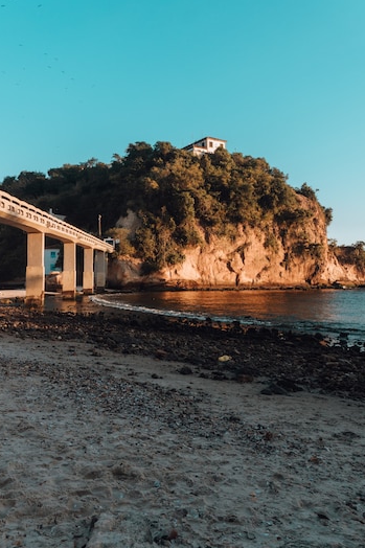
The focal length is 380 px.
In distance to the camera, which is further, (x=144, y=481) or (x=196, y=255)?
(x=196, y=255)

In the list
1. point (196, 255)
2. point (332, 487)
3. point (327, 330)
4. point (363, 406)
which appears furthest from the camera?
point (196, 255)

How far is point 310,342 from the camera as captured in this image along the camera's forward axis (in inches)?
741

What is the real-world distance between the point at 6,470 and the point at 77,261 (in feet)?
228

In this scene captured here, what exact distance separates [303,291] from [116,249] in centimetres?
3396

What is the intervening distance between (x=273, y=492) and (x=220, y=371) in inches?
291

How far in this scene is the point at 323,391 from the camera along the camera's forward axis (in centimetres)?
1002

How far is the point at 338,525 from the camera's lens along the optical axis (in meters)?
3.76

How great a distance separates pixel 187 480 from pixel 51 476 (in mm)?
1532

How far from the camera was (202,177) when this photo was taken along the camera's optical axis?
74129 millimetres

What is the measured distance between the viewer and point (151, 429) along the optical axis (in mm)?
6094

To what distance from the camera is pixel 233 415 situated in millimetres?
7186

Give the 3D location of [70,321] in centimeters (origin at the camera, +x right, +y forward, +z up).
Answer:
(-673, 2318, -284)

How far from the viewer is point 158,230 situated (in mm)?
66974

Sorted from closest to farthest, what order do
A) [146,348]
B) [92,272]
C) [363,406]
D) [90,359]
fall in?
[363,406] → [90,359] → [146,348] → [92,272]

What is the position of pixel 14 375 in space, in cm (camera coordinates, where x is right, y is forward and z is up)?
(-382, 879, -230)

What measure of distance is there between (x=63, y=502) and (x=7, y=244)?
79481mm

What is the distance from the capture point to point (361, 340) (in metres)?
20.4

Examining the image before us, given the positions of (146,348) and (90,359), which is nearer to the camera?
(90,359)

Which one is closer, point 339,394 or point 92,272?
point 339,394

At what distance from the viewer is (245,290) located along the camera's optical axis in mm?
70316

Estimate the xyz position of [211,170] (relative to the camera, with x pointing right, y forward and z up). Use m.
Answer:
(5.78, 75.33, 20.44)

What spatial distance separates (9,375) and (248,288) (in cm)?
6616
